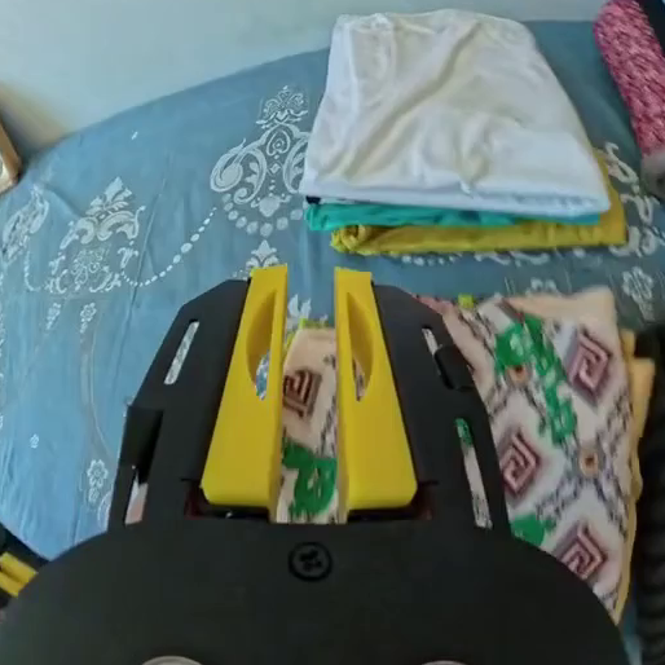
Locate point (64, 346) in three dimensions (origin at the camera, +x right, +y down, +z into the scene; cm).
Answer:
(-47.6, 3.8, 54.4)

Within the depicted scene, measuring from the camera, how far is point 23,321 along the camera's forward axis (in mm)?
605

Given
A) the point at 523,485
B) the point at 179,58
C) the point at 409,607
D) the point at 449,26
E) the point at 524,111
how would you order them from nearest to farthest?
the point at 409,607
the point at 523,485
the point at 524,111
the point at 449,26
the point at 179,58

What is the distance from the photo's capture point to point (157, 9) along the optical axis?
1.756ft

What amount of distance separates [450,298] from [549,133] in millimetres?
217

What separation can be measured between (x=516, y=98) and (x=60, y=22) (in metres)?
1.014

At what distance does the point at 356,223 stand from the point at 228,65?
0.638m

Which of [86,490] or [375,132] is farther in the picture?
[86,490]

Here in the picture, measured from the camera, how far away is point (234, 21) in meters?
0.583

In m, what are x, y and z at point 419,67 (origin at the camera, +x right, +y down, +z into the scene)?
(0.118, -0.331, 0.381)

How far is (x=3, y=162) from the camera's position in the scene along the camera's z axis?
2.598ft

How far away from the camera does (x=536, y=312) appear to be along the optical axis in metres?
0.295

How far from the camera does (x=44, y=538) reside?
0.426 meters

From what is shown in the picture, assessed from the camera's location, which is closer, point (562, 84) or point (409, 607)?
point (409, 607)

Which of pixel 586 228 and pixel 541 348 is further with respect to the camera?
pixel 586 228

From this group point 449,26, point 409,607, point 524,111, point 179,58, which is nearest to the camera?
point 409,607

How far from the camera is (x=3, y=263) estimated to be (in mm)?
715

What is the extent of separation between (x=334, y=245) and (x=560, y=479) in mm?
343

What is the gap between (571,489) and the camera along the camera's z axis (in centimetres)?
25.4

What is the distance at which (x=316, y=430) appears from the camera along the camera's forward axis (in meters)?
0.313

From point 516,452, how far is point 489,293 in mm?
189

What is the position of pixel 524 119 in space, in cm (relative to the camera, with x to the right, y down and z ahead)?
(22.1, -22.9, 33.3)

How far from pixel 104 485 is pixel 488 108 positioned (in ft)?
2.269
